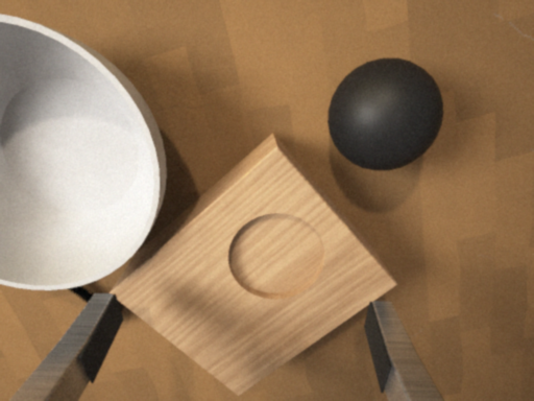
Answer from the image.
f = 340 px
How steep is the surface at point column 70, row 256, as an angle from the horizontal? About 70°
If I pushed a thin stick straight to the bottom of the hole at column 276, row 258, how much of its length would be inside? About 4 millimetres
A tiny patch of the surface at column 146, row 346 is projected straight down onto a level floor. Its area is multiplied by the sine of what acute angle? About 90°
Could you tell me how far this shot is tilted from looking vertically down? About 20°
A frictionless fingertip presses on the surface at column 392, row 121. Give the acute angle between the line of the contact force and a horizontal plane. About 80°
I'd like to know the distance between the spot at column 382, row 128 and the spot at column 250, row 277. About 75 millimetres
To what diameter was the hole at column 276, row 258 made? About 37 millimetres
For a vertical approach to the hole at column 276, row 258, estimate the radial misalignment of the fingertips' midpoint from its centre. About 15 millimetres
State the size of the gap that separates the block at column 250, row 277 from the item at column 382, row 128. About 15 millimetres
